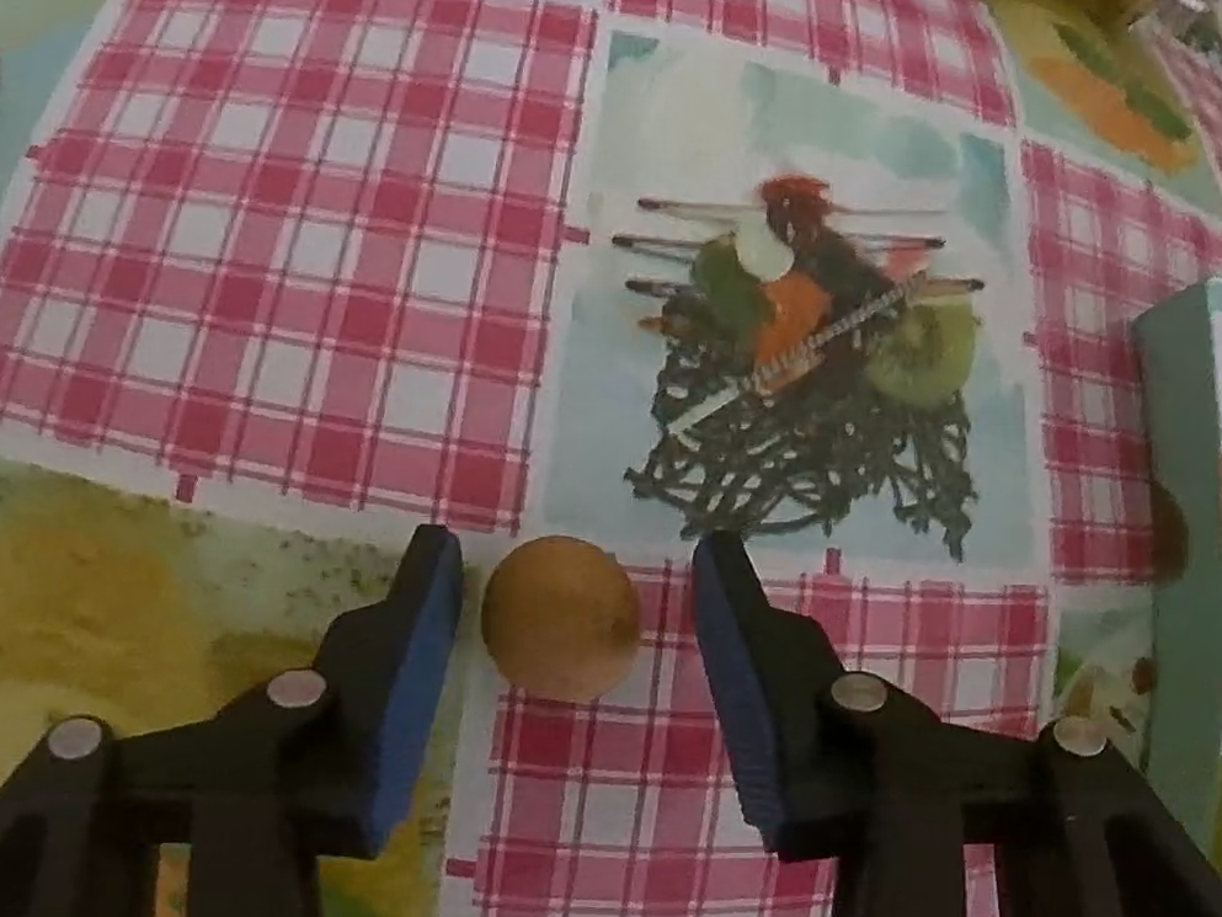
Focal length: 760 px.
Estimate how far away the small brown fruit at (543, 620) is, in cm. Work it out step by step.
Real span ≈ 2.5 cm
Edge pixels: (480, 620), (641, 620)
Span in pixels = 641 - 480 = 161 px
Distance = focal length · real span / span in pixels = 760 · 2.5 / 161 = 11.8 cm
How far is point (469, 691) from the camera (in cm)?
12.0
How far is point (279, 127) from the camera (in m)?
0.150
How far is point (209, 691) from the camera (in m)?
0.111
